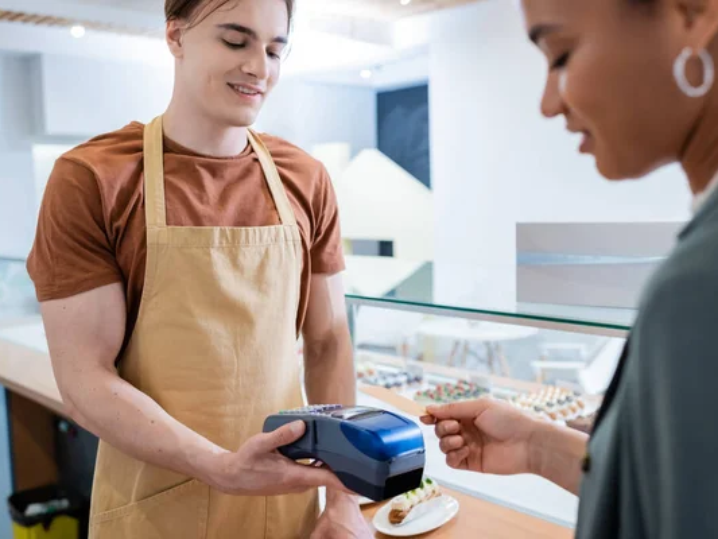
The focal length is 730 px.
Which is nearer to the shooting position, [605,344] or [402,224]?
[605,344]

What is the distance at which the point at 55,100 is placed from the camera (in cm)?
590

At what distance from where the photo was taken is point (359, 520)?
124 centimetres

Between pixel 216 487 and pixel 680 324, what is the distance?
82cm

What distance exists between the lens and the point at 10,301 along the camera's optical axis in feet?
12.7

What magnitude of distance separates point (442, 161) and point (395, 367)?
3646 mm

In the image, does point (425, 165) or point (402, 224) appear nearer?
point (402, 224)

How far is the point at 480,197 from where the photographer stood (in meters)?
5.54

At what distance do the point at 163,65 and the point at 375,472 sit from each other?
6.20m

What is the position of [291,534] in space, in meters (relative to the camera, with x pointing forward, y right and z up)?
(1.29, -0.12, -0.46)

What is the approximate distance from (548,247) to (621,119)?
124 cm

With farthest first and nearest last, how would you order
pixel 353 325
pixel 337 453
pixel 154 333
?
pixel 353 325, pixel 154 333, pixel 337 453

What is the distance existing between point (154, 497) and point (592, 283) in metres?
0.89

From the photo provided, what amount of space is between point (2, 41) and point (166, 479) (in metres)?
5.54

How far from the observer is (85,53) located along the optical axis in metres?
6.11

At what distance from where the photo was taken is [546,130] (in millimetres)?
5052

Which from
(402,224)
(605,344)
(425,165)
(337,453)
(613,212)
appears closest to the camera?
(337,453)

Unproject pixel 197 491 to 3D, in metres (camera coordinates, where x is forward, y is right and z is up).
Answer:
(1.20, -0.26, -0.36)

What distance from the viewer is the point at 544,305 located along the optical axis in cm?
131

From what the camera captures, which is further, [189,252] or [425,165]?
[425,165]

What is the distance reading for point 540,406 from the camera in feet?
6.61

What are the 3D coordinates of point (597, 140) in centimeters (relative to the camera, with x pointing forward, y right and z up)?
(49, 16, 9)

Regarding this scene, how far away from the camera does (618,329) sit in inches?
44.0
